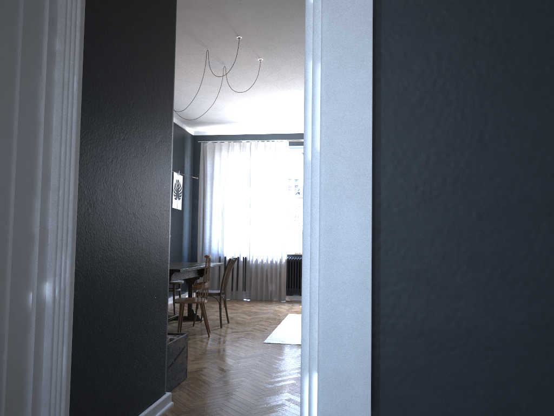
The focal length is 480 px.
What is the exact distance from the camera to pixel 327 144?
69 cm

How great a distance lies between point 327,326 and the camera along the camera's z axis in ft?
2.22

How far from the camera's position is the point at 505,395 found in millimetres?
665

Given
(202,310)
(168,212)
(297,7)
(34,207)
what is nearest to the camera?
(34,207)

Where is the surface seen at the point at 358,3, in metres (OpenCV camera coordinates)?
(0.12, -0.31, 0.70)

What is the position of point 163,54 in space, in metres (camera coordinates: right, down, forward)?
(-0.67, -0.95, 2.84)

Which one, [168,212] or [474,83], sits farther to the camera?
[168,212]

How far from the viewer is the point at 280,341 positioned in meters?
4.84

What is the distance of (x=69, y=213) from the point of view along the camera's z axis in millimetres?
1814

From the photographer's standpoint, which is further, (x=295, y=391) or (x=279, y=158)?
(x=279, y=158)

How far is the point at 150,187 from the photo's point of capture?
2.66 metres

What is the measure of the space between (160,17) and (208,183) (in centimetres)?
586

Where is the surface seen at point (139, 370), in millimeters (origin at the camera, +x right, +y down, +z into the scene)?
(-728, 819, 2545)

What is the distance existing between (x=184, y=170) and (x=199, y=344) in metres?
4.34

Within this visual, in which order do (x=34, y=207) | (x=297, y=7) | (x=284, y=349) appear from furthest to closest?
1. (x=284, y=349)
2. (x=297, y=7)
3. (x=34, y=207)

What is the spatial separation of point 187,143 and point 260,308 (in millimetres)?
3256

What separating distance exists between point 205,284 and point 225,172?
3.77m

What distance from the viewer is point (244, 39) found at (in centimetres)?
476

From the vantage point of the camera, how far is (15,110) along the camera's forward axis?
5.38 feet

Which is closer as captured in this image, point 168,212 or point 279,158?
point 168,212

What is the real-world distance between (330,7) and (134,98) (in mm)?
1959

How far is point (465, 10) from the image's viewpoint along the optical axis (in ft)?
2.31

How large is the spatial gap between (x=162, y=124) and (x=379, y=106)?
7.54ft
